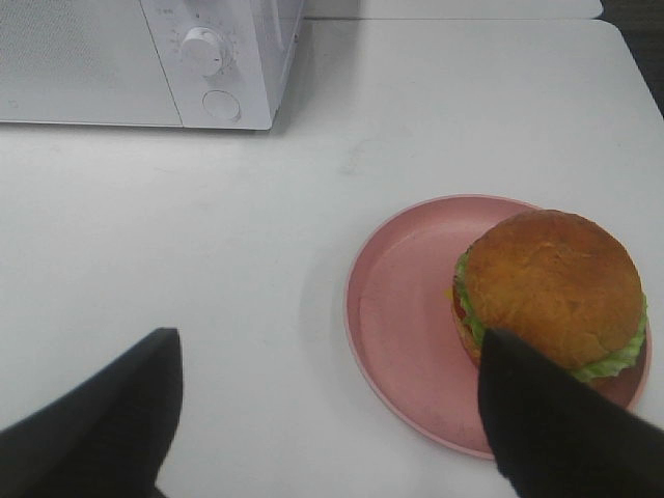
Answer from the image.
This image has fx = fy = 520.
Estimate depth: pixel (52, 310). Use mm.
Approximately 419 millimeters.
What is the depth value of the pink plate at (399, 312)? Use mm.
Approximately 399 millimeters.
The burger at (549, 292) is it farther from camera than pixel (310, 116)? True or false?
False.
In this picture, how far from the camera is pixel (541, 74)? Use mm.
Approximately 598 millimeters.
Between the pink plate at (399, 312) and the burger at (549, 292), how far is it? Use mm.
Approximately 125 millimeters.
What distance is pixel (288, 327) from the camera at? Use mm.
Approximately 400 millimeters.
